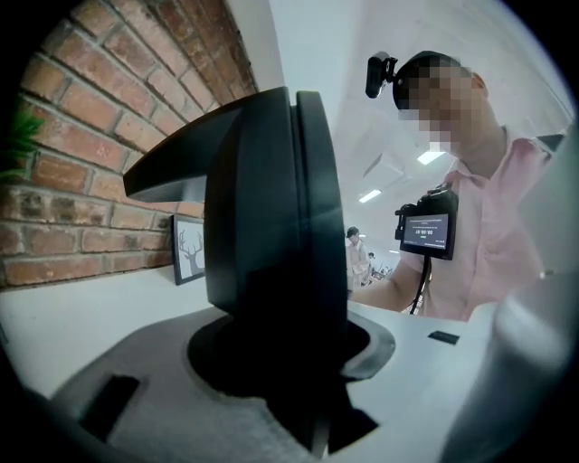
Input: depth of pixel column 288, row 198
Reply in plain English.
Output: About 6.1 centimetres from the camera.
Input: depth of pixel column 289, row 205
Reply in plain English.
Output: About 6.1 centimetres from the camera.
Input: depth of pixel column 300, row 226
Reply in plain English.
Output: About 6.0 centimetres from the camera.
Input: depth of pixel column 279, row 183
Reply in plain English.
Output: About 6.2 centimetres from the camera.
